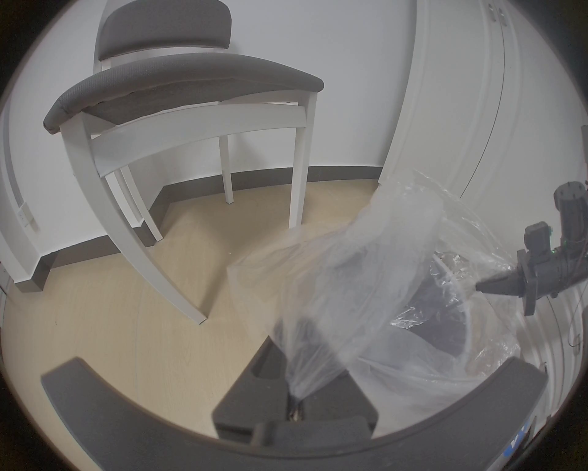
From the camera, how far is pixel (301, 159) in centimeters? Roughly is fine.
31
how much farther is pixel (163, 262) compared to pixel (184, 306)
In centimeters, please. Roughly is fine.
17
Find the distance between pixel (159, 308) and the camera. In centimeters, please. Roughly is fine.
32
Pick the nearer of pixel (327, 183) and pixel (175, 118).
pixel (175, 118)
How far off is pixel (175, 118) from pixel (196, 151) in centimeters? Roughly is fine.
58
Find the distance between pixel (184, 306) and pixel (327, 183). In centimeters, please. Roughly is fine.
87
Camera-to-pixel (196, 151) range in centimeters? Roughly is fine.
56
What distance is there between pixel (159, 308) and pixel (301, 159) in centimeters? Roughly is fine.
51
